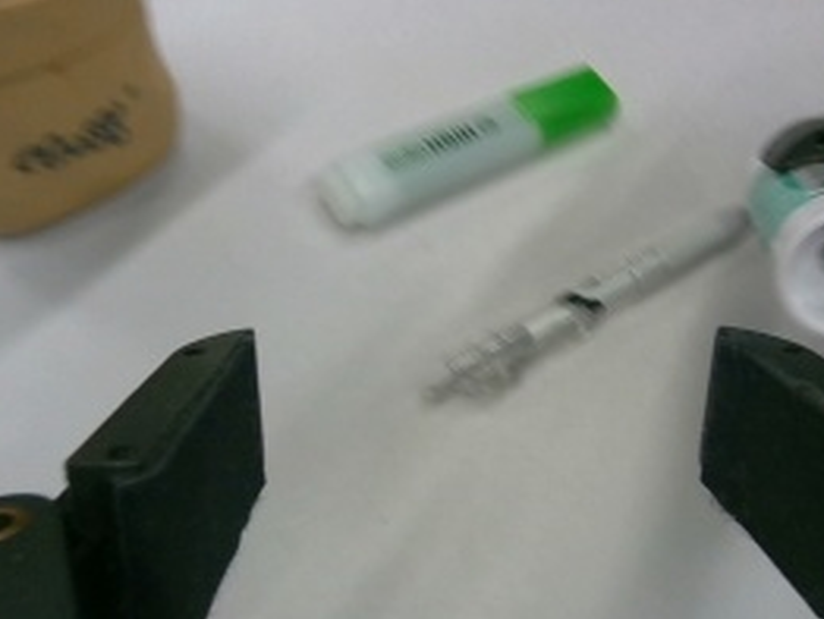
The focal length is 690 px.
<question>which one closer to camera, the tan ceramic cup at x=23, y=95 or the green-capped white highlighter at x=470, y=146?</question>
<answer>The tan ceramic cup, by the look of it.</answer>
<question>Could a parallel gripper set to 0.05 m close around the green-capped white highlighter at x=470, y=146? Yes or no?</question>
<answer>Yes.</answer>
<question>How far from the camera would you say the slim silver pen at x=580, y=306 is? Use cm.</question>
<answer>Looks like 22.0 cm.</answer>
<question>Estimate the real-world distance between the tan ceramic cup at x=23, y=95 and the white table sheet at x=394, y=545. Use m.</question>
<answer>Straight line: 0.152 m.</answer>
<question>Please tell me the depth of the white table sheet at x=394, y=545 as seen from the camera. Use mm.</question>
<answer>186 mm, roughly.</answer>
